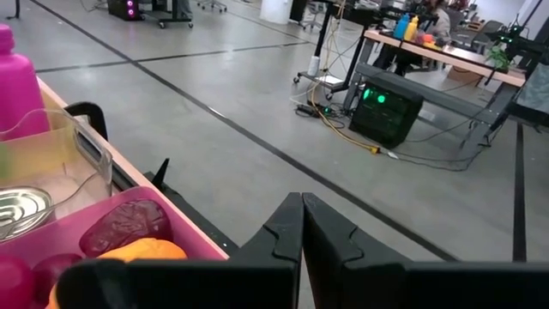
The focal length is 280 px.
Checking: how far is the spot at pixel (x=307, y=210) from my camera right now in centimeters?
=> It's about 9 centimeters away.
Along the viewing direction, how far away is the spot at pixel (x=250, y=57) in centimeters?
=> Depth: 407 centimeters.
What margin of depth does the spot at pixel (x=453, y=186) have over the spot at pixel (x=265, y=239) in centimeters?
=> 223 centimeters farther.
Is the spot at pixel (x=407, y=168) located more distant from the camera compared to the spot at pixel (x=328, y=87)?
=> nope
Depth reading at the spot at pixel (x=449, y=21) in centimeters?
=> Roughly 241 centimeters.
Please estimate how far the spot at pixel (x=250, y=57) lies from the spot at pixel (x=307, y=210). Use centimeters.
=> About 425 centimeters.
